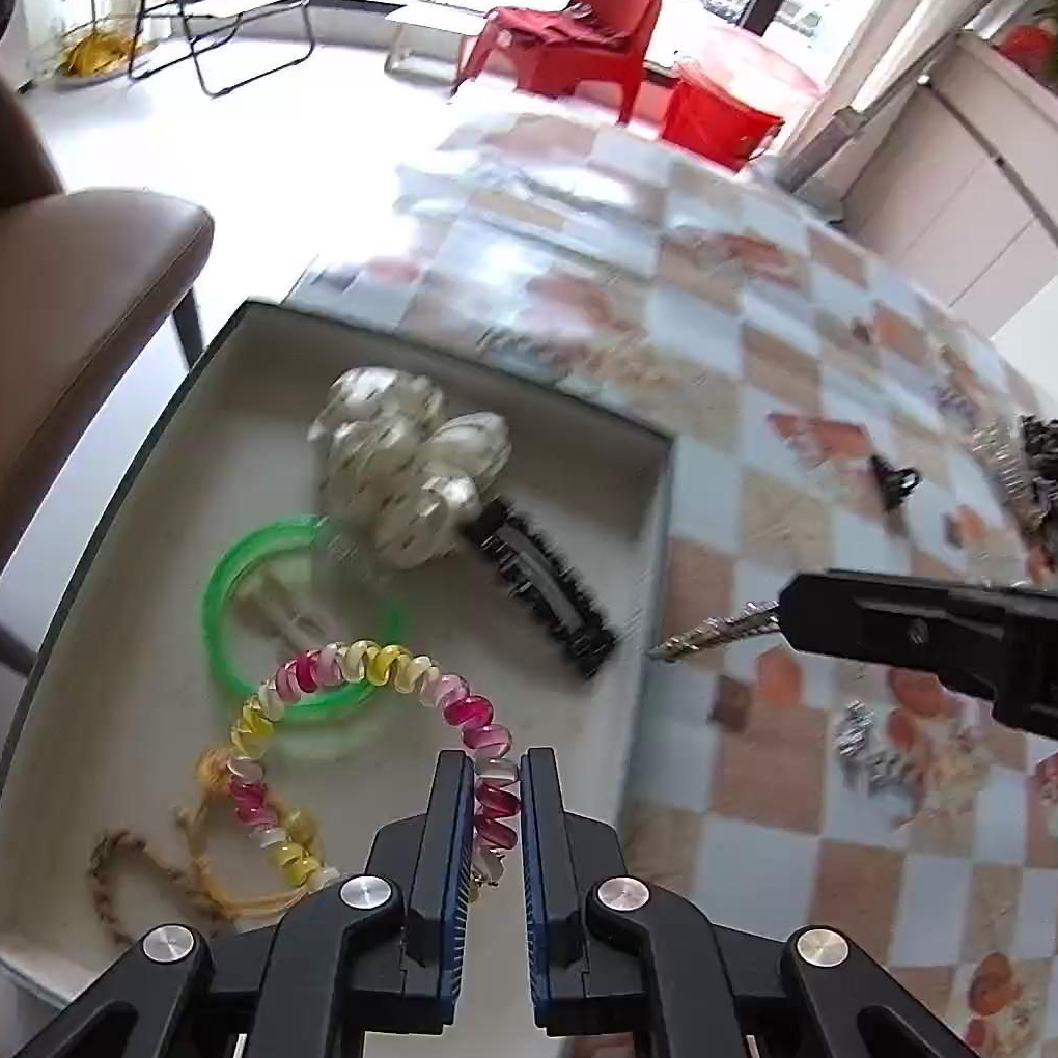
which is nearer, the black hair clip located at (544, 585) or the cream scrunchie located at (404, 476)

The cream scrunchie is nearer the lens.

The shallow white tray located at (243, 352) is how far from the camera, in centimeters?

Roughly 25.9 centimeters from the viewpoint.

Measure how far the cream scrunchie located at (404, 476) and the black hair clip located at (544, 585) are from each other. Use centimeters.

Estimated: 7.2 centimeters.

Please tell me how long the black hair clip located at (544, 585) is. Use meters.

I'd say 0.080 meters.

